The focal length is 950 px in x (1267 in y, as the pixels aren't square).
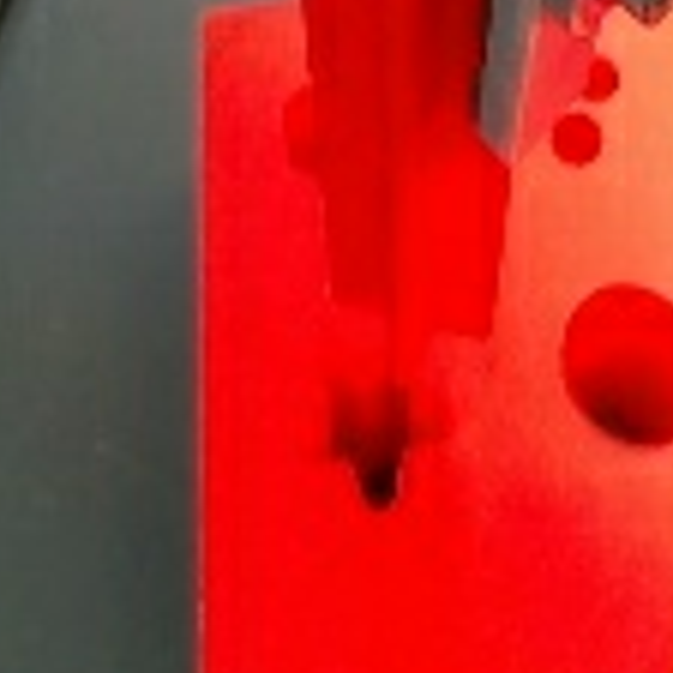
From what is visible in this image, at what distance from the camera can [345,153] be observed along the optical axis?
0.480ft

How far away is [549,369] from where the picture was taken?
0.235 meters

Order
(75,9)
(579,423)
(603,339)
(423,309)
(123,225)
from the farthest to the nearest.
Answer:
(75,9)
(123,225)
(603,339)
(579,423)
(423,309)

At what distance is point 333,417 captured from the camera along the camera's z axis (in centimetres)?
24.1

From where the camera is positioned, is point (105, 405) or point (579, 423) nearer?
point (579, 423)

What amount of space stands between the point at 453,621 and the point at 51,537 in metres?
0.127

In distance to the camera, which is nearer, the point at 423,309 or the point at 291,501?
the point at 423,309

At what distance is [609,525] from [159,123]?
0.201 m

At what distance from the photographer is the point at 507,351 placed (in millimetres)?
238

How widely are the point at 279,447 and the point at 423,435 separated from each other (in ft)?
0.116

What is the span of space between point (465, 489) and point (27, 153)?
0.651 feet

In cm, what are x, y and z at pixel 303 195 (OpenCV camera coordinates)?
(-0.9, -3.0, 26.2)

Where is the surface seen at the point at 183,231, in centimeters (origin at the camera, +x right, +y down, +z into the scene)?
(-5.2, -2.7, 32.2)

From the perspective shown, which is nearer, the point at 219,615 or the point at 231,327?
the point at 219,615

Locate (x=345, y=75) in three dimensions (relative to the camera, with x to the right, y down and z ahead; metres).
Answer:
(0.001, -0.029, 0.135)

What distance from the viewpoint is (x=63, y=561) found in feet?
0.901

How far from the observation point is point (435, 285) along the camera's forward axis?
0.166 meters

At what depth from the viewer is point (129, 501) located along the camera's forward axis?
0.281 metres

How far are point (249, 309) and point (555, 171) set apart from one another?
0.296ft

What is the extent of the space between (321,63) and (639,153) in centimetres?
15.3

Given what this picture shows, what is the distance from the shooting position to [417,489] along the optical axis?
0.735ft

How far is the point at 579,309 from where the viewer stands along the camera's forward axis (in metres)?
0.244

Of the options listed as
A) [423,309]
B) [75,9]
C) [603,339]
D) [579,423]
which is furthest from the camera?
[75,9]
